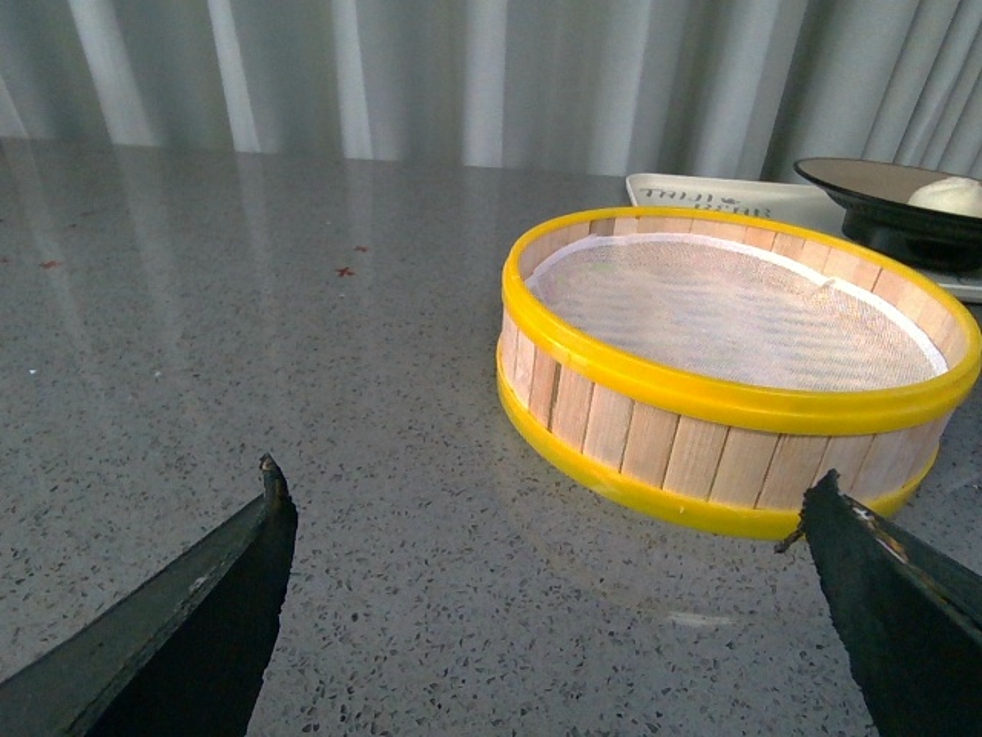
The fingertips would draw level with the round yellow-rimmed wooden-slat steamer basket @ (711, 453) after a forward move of 0.104 meters.
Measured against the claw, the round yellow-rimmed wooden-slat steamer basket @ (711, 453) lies right.
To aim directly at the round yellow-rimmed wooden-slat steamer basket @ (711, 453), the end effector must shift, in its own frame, down.
